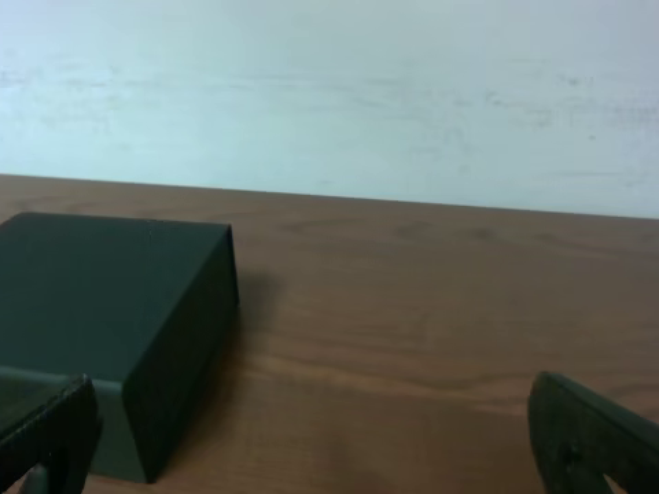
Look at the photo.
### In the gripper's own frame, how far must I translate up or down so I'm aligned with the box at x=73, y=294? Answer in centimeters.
Move the gripper 7.8 centimeters down.

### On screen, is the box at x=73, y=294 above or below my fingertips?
The box at x=73, y=294 appears above the fingertips in the photo.

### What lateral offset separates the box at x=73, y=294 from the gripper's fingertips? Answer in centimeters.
I'd say 15.3 centimeters to the left.

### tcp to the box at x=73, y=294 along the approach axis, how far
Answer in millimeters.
Around 177 millimeters forward.

